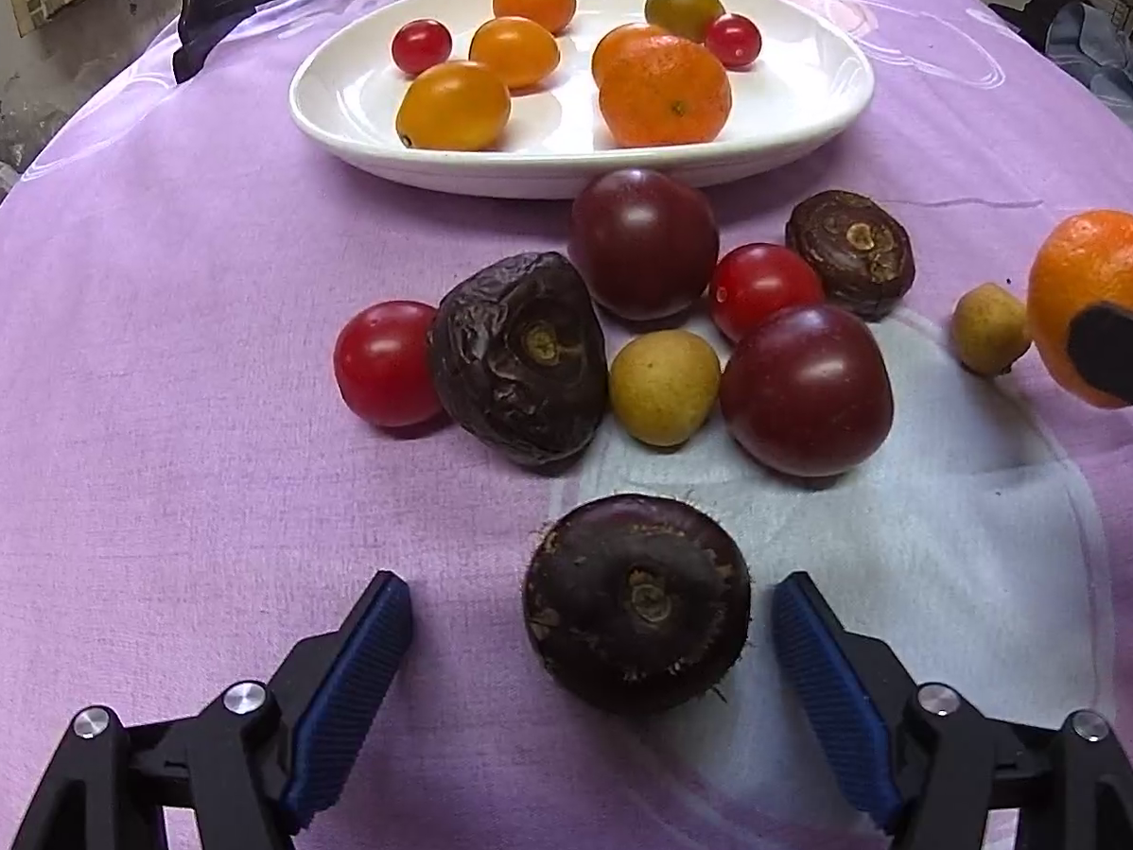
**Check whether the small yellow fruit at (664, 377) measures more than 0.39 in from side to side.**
yes

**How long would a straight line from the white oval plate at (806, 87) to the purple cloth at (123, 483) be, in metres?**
approximately 0.309 m

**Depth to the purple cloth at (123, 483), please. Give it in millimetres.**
approximately 130 mm

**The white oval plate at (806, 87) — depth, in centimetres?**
approximately 22.1 cm

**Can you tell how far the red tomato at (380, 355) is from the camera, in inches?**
approximately 4.9 in

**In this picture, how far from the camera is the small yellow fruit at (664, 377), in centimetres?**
approximately 12.6 cm

